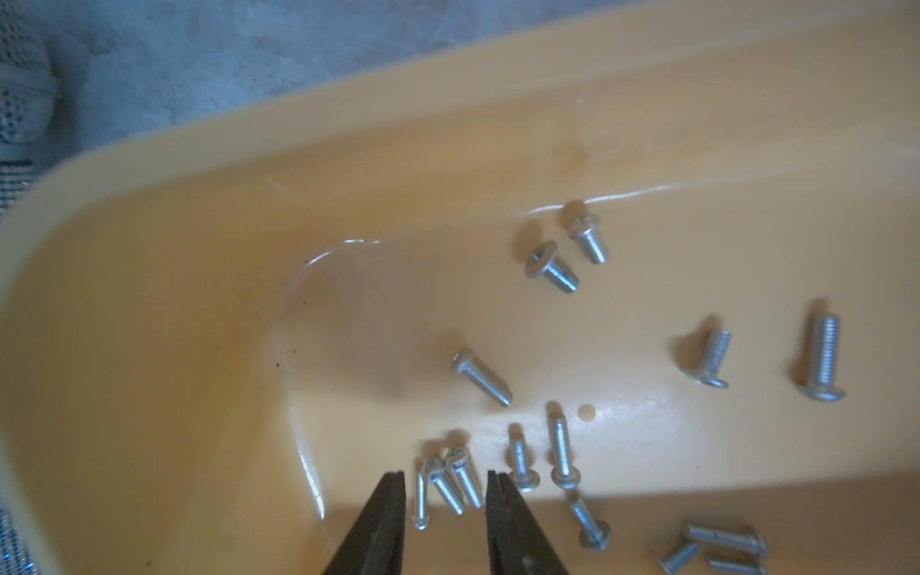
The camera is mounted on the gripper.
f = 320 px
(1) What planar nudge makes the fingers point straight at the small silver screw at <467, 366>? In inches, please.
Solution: right: 0.2 inches, then up: 0.9 inches
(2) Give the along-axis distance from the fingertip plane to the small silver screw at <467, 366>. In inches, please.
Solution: about 0.9 inches
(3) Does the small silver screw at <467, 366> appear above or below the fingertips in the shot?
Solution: above
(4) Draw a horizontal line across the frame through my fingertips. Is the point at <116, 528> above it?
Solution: no
